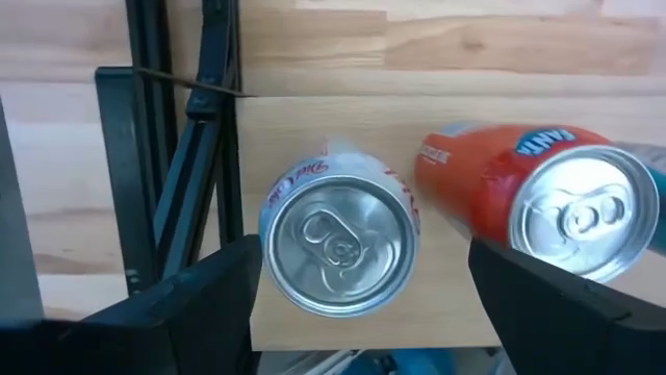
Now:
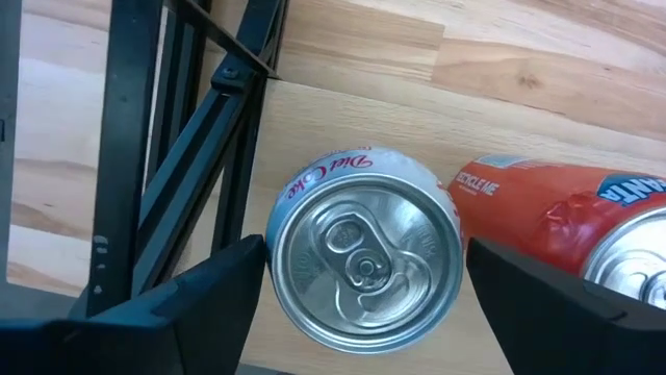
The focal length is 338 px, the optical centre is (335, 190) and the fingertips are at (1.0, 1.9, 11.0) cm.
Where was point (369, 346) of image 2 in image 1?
[358, 309]
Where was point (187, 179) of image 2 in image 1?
[186, 205]
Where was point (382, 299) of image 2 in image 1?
[359, 271]
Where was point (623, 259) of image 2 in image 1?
[540, 199]
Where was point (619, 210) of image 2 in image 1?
[530, 162]
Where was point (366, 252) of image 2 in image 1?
[338, 238]
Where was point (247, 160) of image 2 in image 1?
[234, 176]
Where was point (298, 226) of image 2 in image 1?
[280, 228]
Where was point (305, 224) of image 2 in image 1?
[285, 225]
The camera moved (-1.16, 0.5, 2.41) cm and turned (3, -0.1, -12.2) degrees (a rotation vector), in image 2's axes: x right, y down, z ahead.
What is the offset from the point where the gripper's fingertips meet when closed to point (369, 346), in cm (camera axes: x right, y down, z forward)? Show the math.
In image 1: (358, 309)
Lens distortion: small
With the camera's turn undone = (358, 309) rotated by (-3, 0.1, 12.2) degrees = (331, 331)
Shift in x = 331 − 369 = -38 px
Pixels from centre = 331 − 335 = -4 px
Depth = (focal length × move right − pixels from centre × move ahead) / shift = (338 × (-1.16) − (-4) × 2.41) / (-38) = (-392.08 − (-9.64)) / (-38) = -382.44 / (-38) = 10.1 cm
Right of the camera = (x − centre x) × depth / focal length = (369 − 335) × 10.1 / 338 = 1.0 cm
Down from the camera = (y − centre y) × depth / focal length = (346 − 190) × 10.1 / 338 = 4.7 cm
Offset = (right, down, depth) − fingertips = (1.0, 4.7, 10.1) − (1.0, 1.9, 11.0) = (0.0, 2.8, -0.9) cm
Between the fingers? no
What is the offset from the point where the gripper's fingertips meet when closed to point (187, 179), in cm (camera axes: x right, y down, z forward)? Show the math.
In image 1: (186, 205)
Lens distortion: small, but the parallax is too slight for a reliable depth
Estimated depth ≈ 15.4 cm
Right of the camera = (x − centre x) × depth / focal length = (187 − 335) × 15.4 / 338 = -6.7 cm
Down from the camera = (y − centre y) × depth / focal length = (179 − 190) × 15.4 / 338 = -0.5 cm
Offset = (right, down, depth) − fingertips = (-6.7, -0.5, 15.4) − (1.0, 1.9, 11.0) = (-7.7, -2.4, 4.4) cm
Between the fingers? no
